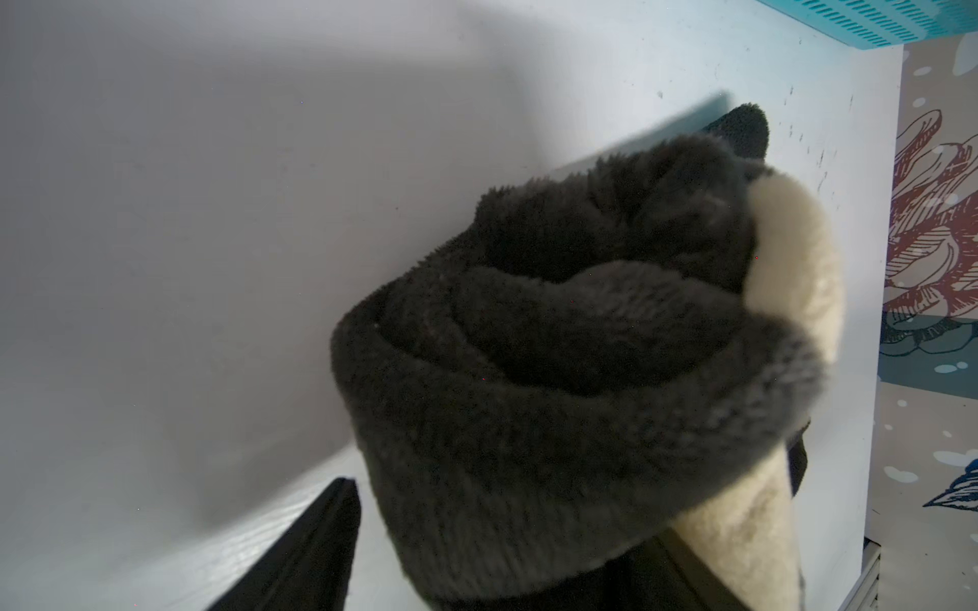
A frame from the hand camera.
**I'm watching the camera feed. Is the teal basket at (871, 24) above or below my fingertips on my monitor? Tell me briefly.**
The teal basket at (871, 24) appears above the fingertips in the camera image.

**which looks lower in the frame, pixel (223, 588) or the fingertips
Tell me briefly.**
In the frame, pixel (223, 588) appears lower than the fingertips.

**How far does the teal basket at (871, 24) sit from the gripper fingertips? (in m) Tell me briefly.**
The gap is 0.368 m.

